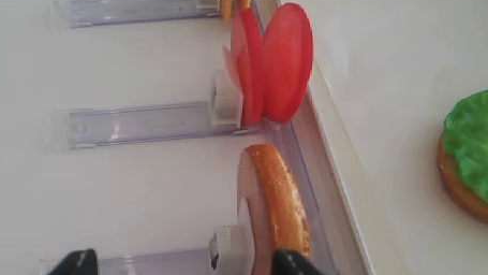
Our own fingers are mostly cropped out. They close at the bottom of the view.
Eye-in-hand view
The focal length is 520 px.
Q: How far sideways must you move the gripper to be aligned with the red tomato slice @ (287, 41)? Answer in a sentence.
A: To be in line with the red tomato slice @ (287, 41), the fingertips should slide 2.9 inches to the right.
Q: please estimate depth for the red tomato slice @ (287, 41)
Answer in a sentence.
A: The picture puts the red tomato slice @ (287, 41) at a depth of 14.0 inches.
